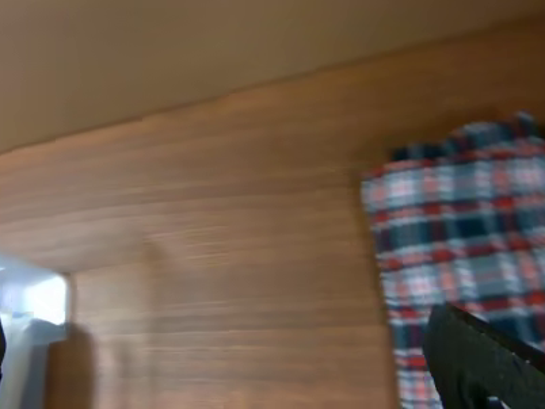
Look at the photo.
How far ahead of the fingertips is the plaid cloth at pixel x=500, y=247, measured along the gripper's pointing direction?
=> 18.1 cm.
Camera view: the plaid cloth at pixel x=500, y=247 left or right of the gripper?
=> Right.
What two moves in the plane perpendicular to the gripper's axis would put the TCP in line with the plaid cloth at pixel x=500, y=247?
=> Right: 19.0 cm; down: 10.7 cm.
